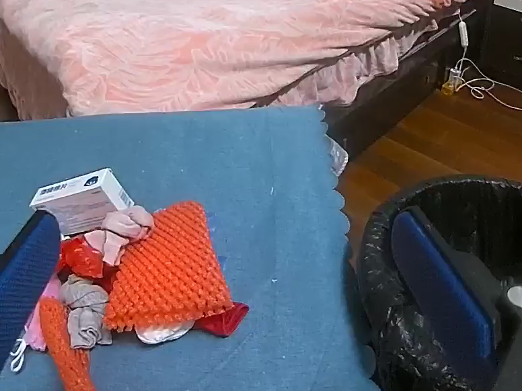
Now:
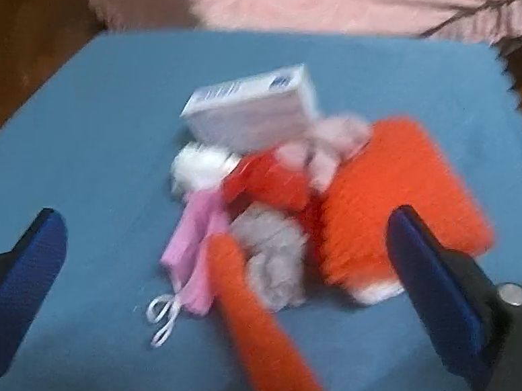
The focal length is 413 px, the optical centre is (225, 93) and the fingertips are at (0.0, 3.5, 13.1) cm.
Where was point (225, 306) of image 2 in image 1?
[47, 343]
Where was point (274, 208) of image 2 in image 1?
[83, 277]
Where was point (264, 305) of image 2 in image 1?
[76, 344]
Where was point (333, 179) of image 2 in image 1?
[120, 256]
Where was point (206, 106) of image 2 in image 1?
[44, 201]
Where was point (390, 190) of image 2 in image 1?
[155, 265]
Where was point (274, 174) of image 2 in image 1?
[78, 253]
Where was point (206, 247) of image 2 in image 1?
[39, 305]
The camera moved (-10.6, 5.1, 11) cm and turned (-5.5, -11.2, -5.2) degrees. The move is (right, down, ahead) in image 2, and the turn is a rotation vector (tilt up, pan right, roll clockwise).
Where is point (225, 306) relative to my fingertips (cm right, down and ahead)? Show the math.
In image 1: (47, 343)
Lens distortion: too large to triangulate
Depth by eye ≈ 20.5 cm
Right of the camera ≈ 0.0 cm
Down from the camera ≈ 11.7 cm
Offset = (right, down, depth) - fingertips = (0.0, 11.7, 20.5) - (0.0, 3.5, 13.1) = (0.0, 8.2, 7.4) cm
Between the fingers? no
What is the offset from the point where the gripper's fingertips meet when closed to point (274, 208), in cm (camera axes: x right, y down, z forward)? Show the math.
In image 1: (83, 277)
Lens distortion: too large to triangulate
Depth by eye ≈ 25.8 cm
Right of the camera ≈ 3.1 cm
Down from the camera ≈ 7.5 cm
Offset = (right, down, depth) - fingertips = (3.1, 7.5, 25.8) - (0.0, 3.5, 13.1) = (3.1, 4.0, 12.7) cm
Between the fingers? no
